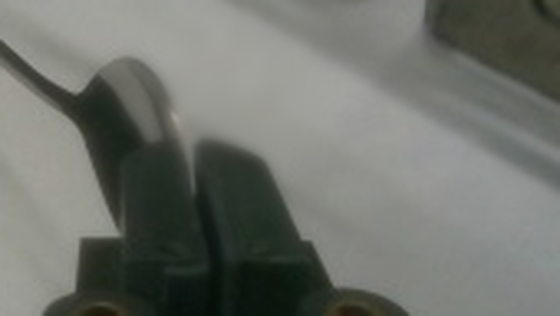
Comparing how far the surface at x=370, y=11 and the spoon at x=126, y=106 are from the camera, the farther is the surface at x=370, y=11.
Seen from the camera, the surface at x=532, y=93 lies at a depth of 23.1 centimetres.
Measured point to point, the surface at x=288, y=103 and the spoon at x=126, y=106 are 10.6 centimetres apart.
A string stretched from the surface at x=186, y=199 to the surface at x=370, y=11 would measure 18.0 centimetres.
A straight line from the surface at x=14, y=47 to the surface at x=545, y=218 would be 18.9 centimetres long.
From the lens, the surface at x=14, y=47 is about 26.5 centimetres away.
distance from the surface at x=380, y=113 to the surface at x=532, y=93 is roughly 4.3 centimetres
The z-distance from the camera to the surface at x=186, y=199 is 8.9 centimetres.
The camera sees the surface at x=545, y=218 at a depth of 20.9 centimetres.
